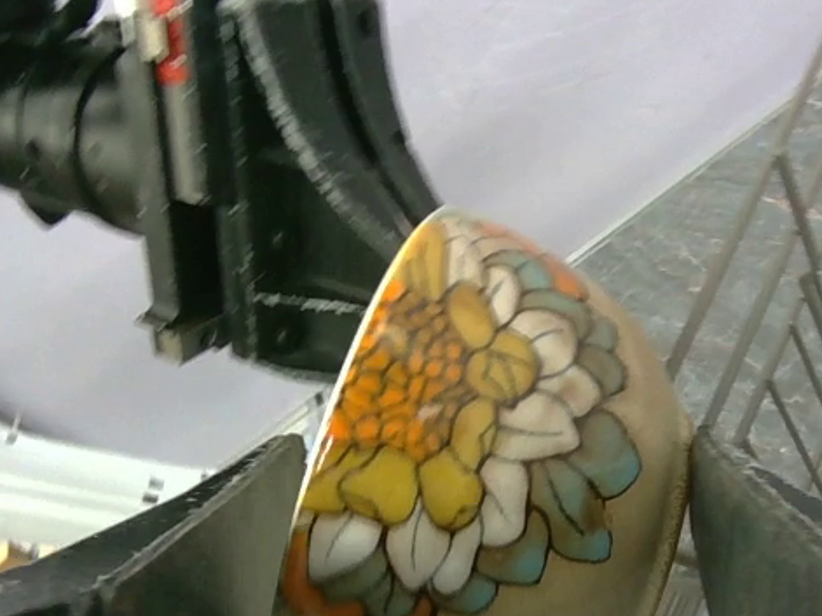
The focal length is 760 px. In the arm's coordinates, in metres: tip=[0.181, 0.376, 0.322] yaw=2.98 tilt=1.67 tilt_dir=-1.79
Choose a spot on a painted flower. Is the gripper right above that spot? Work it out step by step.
Painted flower: pixel (477, 458)
Where the gripper would land: below the image
Offset right in the image ~ 0.009 m
Offset up in the image ~ -0.020 m, after correcting for the viewing angle (in raw pixels, the point is above the landing spot)
Image right, in the arm's axes = (cos(yaw), sin(yaw)) = (cos(2.98), sin(2.98)) = (-0.987, 0.161)
Image up, in the arm's axes = (-sin(yaw), cos(yaw)) = (-0.161, -0.987)
Move = offset right * image right + offset up * image up = 0.009 * (-0.987, 0.161) + (-0.020) * (-0.161, -0.987) = (-0.006, 0.021) m
Target = tip + move = (0.181, 0.376) + (-0.006, 0.021) = (0.175, 0.397) m
Distance to move = sqrt((-0.006)**2 + 0.021**2) = 0.022 m
Lined up (within 0.02 m)? 0.022 >= 0.02, so no
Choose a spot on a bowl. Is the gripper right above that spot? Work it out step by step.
Bowl: pixel (493, 503)
Where the gripper would land: below the image
Offset right in the image ~ 0.009 m
Offset up in the image ~ -0.025 m, after correcting for the viewing angle (in raw pixels, the point is above the landing spot)
Image right, in the arm's axes = (cos(yaw), sin(yaw)) = (cos(2.98), sin(2.98)) = (-0.987, 0.161)
Image up, in the arm's axes = (-sin(yaw), cos(yaw)) = (-0.161, -0.987)
Move = offset right * image right + offset up * image up = 0.009 * (-0.987, 0.161) + (-0.025) * (-0.161, -0.987) = (-0.005, 0.026) m
Target = tip + move = (0.181, 0.376) + (-0.005, 0.026) = (0.176, 0.402) m
Distance to move = sqrt((-0.005)**2 + 0.026**2) = 0.026 m
Lined up (within 0.02 m)? 0.026 >= 0.02, so no
